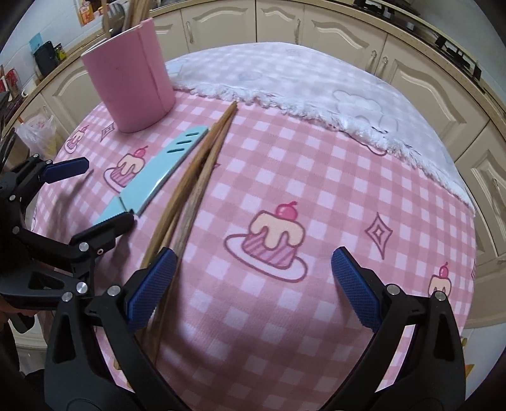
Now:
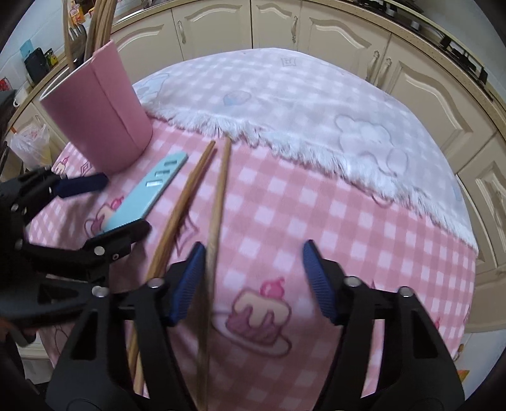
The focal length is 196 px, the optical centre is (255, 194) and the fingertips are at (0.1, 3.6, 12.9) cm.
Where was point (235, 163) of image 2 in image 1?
[251, 118]
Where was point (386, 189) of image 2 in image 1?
[380, 142]
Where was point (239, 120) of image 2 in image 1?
[253, 89]
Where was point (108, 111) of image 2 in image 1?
[145, 71]
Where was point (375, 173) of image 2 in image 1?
[368, 129]
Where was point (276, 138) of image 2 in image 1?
[284, 101]
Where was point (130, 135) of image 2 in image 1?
[159, 96]
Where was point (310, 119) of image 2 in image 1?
[312, 91]
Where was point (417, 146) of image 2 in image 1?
[407, 118]
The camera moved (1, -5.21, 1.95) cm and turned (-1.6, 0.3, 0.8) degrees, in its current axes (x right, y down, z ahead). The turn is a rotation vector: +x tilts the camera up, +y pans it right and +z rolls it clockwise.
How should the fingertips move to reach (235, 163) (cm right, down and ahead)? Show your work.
Match in image 1: (251, 118)
Lens distortion: too large to triangulate
Depth ≈ 15.3 cm
Right of the camera = (x − centre x) × depth ÷ focal length = (235 − 255) × 15.3 ÷ 196 = -1.6 cm
Down from the camera = (y − centre y) × depth ÷ focal length = (163 − 194) × 15.3 ÷ 196 = -2.4 cm
From the fingertips = (right, down, depth) − fingertips = (-1.6, -2.4, 15.3) − (0.1, 3.6, 12.9) = (-1.7, -6.0, 2.4) cm
Between the fingers? no
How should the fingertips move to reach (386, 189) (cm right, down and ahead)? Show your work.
Match in image 1: (380, 142)
Lens distortion: too large to triangulate
Depth ≈ 13.4 cm
Right of the camera ≈ 10.8 cm
Down from the camera ≈ -0.4 cm
From the fingertips = (right, down, depth) − fingertips = (10.8, -0.4, 13.4) − (0.1, 3.6, 12.9) = (10.7, -4.0, 0.5) cm
Between the fingers? no
